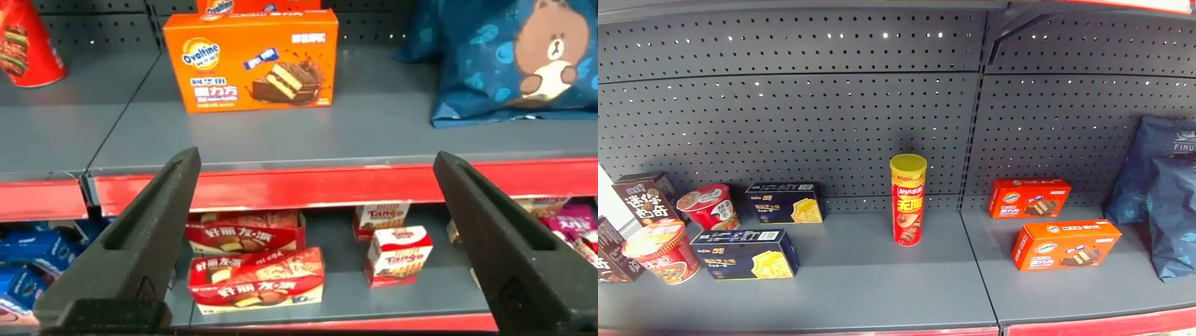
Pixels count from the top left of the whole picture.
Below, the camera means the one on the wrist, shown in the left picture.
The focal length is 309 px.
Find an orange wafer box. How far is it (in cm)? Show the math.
Position in the image: (250, 57)
Edges: (172, 63), (336, 59)
Span in pixels = sqrt((336 - 172)^2 + (63 - 59)^2) = 164 px
Actual span: about 17.8 cm
Distance from the camera = focal length * actual span / span in pixels = 309 * 17.8 / 164 = 33.5 cm
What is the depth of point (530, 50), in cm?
30.5
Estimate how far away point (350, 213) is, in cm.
75.6
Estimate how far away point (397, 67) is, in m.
0.481
